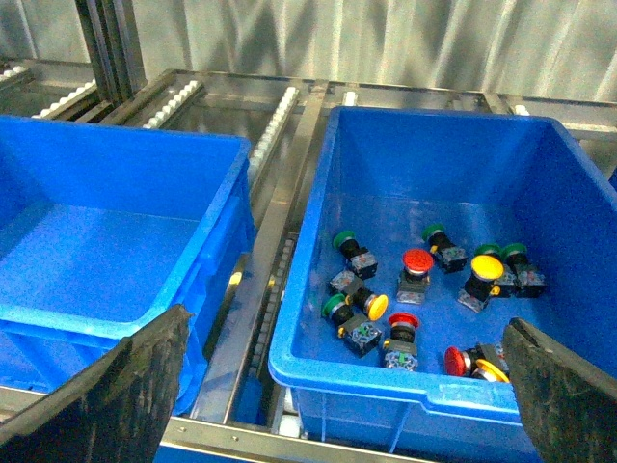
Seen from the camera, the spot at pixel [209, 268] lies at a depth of 42 cm.
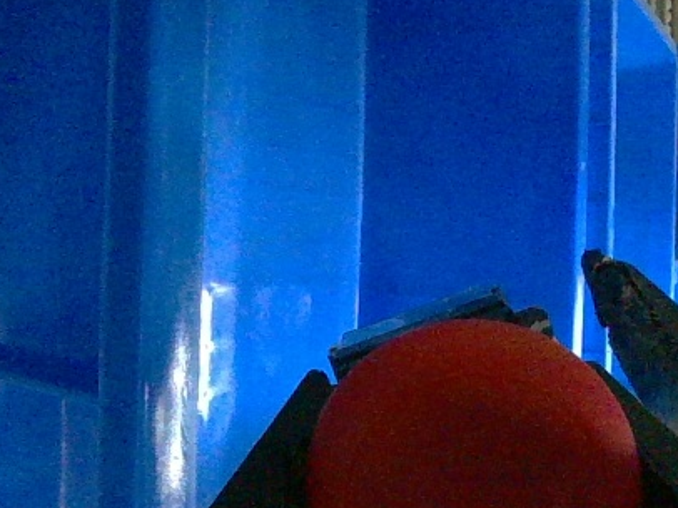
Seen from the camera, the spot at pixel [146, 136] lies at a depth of 13 cm.
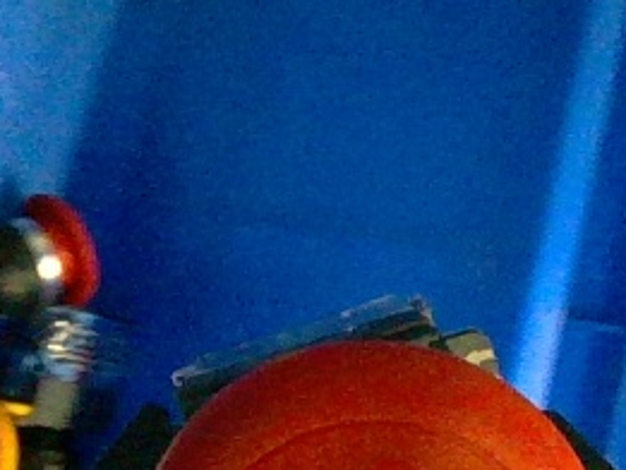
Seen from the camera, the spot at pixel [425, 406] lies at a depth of 7 cm.
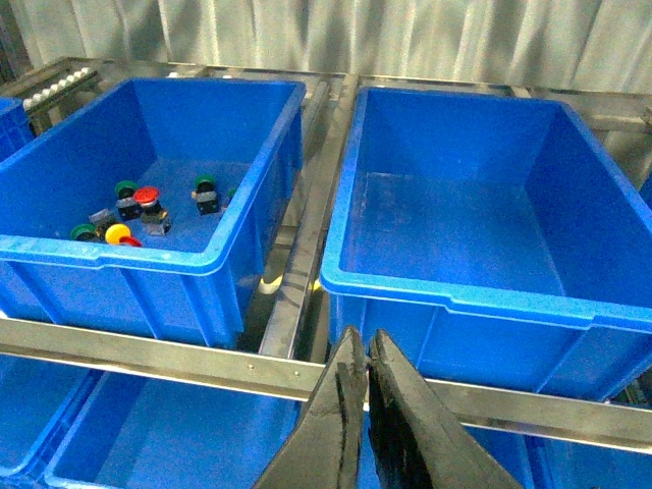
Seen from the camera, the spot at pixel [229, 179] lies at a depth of 80 cm.
